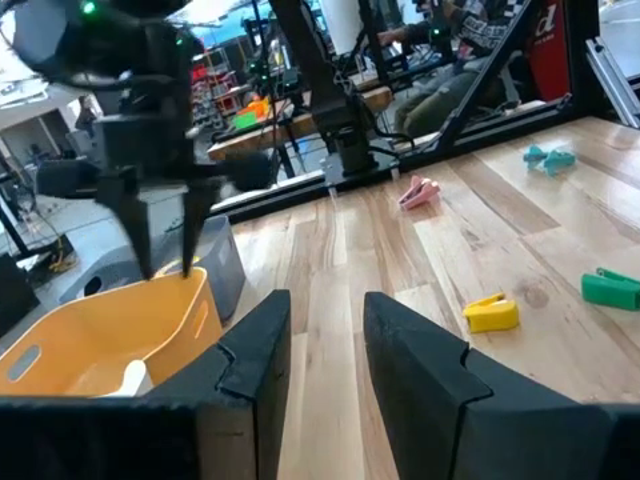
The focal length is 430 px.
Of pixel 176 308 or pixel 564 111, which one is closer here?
pixel 176 308

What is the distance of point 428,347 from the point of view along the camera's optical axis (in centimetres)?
7.5

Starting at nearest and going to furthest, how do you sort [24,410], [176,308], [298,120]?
[24,410] → [176,308] → [298,120]

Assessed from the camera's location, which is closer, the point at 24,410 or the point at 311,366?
the point at 24,410

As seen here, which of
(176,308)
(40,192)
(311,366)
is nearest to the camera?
(40,192)

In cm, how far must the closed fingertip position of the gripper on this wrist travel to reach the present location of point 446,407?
4.9

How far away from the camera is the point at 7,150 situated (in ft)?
13.077

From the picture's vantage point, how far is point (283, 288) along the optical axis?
0.517m

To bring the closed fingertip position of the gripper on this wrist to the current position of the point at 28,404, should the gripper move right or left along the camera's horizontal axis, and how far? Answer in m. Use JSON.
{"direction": "left", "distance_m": 0.027}

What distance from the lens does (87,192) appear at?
331 millimetres

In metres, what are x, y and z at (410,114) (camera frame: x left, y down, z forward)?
(-0.418, -0.590, 2.055)

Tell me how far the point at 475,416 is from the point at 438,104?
217.0 centimetres

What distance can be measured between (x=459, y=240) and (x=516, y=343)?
17.5 centimetres

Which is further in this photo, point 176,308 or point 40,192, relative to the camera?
point 176,308

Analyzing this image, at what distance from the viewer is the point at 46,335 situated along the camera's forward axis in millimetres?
439

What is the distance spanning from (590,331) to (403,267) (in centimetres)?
19.1

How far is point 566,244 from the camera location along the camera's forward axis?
0.419 meters

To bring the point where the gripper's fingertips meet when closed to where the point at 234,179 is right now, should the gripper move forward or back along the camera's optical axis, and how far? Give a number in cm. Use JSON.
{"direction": "forward", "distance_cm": 23.9}

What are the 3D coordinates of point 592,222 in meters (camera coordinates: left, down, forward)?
(-0.269, -0.018, 0.441)

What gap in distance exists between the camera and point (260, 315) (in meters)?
0.088

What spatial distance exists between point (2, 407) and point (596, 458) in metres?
0.050

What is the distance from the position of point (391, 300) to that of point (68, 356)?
18.65 inches

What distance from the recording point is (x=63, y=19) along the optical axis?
26.4cm

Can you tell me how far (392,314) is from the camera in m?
0.091

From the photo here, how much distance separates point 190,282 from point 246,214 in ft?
1.195

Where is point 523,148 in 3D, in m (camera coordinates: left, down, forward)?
(-0.305, -0.138, 0.669)

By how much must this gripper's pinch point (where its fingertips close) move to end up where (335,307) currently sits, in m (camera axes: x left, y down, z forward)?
(-0.012, 0.049, 0.337)
